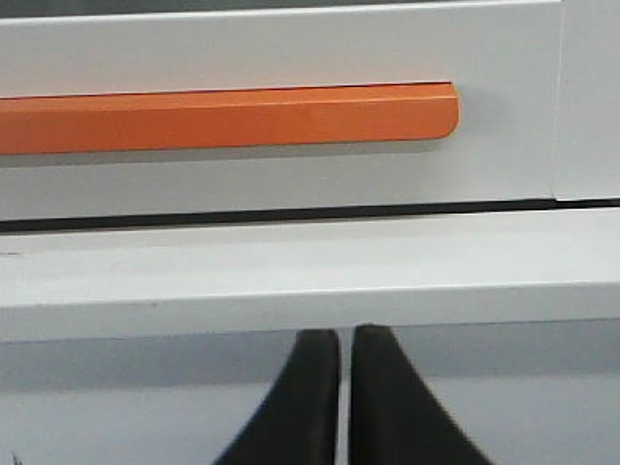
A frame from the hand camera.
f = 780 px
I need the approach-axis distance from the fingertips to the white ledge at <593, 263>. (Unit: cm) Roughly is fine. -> 26 centimeters
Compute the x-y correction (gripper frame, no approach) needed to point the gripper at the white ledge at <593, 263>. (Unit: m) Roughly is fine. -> Right 0.13 meters and down 0.11 meters
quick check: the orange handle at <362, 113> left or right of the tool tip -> Right
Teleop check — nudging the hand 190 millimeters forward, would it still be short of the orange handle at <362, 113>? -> Yes
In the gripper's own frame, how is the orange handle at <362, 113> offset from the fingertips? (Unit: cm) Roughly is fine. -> Right 1 centimeter, down 3 centimeters and forward 28 centimeters
